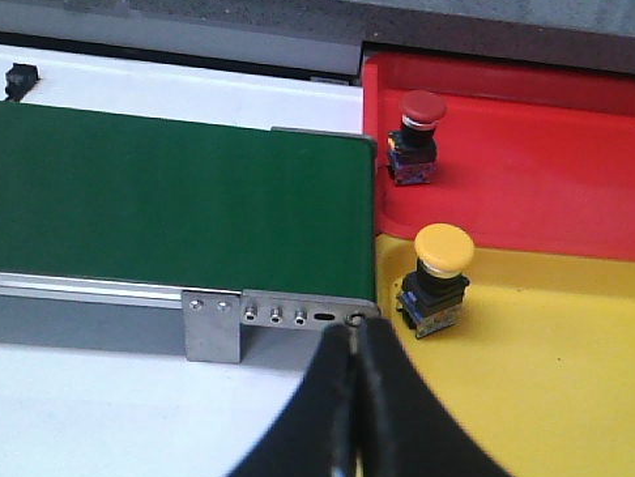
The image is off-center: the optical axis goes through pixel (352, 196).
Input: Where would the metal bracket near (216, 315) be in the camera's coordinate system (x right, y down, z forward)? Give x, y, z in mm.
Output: -79, 69, 373
